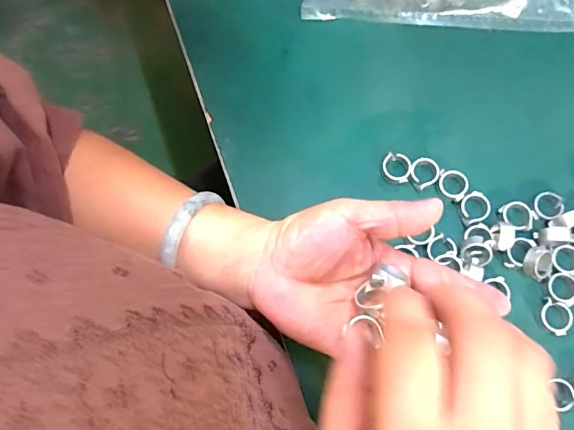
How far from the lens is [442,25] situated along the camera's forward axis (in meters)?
0.37

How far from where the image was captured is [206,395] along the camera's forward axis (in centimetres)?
18.1

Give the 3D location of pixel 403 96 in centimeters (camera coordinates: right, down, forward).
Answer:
(9.1, -9.1, 35.6)

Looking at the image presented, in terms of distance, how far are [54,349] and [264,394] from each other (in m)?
0.12

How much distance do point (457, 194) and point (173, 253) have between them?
20.1cm

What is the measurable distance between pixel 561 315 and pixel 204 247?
0.796ft

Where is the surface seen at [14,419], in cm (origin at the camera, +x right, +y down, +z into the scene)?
(-8.5, 6.4, 13.7)

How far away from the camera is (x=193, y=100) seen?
124.4 centimetres

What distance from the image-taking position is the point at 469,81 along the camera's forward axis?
36.0 cm

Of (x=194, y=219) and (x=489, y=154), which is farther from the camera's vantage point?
(x=489, y=154)

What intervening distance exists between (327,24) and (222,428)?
316 mm

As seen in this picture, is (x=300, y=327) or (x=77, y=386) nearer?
(x=77, y=386)

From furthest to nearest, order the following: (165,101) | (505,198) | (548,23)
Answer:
(165,101) > (548,23) > (505,198)

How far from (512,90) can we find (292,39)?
0.580ft

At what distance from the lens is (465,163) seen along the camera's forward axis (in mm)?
336

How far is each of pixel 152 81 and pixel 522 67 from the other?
3.489ft

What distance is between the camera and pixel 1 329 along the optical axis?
5.78 inches

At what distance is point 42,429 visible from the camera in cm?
14.0

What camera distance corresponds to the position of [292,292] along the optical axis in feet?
0.82

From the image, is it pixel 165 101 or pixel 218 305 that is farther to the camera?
pixel 165 101

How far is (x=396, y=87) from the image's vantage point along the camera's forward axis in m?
0.36

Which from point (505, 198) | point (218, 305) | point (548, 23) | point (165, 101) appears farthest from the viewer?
point (165, 101)

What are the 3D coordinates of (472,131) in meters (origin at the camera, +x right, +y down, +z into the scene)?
(0.141, -0.062, 0.345)
